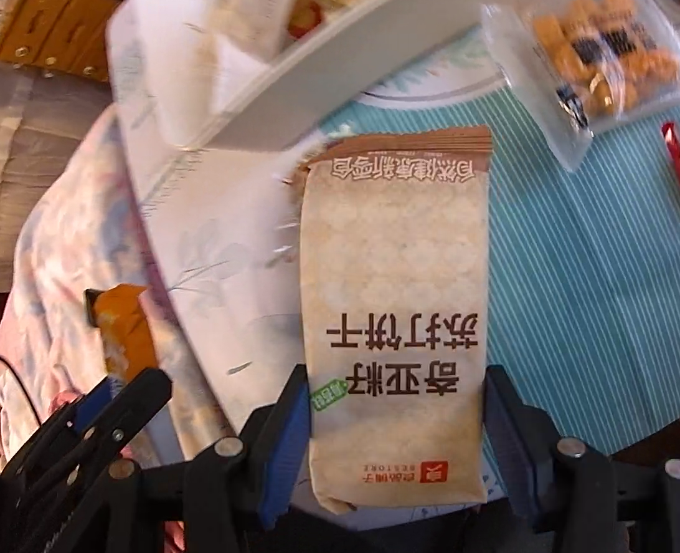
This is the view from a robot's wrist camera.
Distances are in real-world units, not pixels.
1. Now find how far the spot at pixel column 245, row 198 is from the spot at pixel column 360, row 56.
about 140 millimetres
2. The spot at pixel column 586, row 80 is how far from the camera?
about 151 millimetres
3. In this photo, does the spot at pixel column 466, row 50 lie less than 300 millimetres from the point the shot was taken from?
yes
